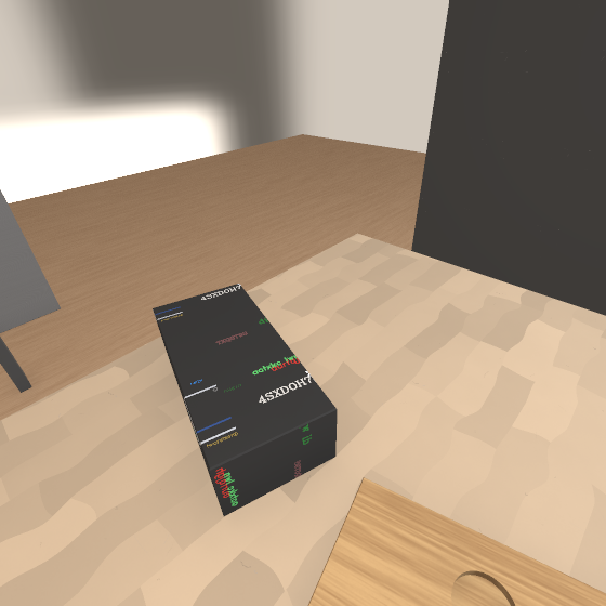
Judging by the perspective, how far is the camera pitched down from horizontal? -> 35°
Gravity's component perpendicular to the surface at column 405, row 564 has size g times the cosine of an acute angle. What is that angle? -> 0°
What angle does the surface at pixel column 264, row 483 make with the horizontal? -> 90°
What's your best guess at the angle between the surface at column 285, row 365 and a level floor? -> 0°
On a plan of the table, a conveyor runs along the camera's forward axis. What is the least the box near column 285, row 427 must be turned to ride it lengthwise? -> 27°
